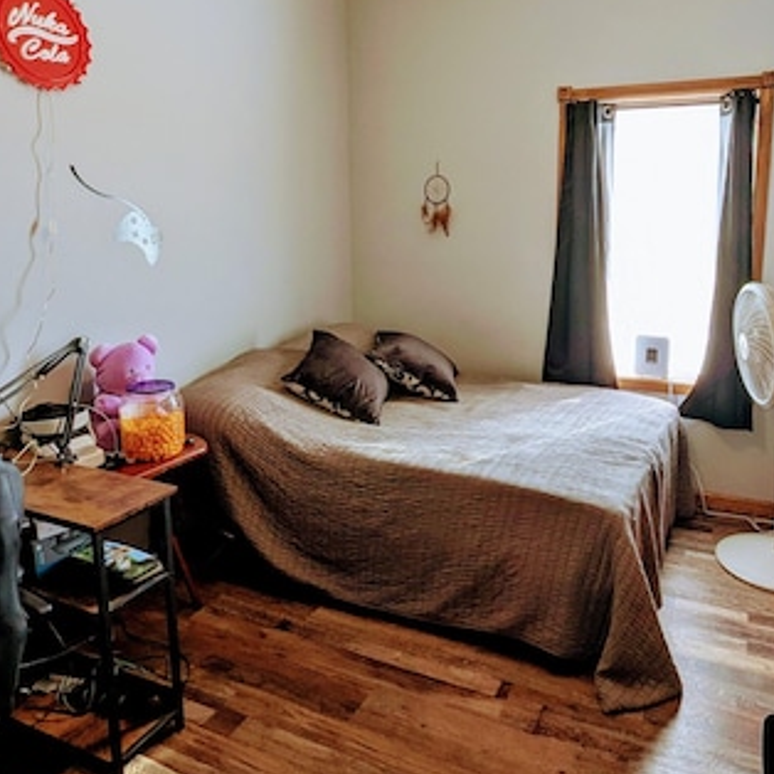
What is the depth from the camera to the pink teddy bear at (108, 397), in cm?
228.3
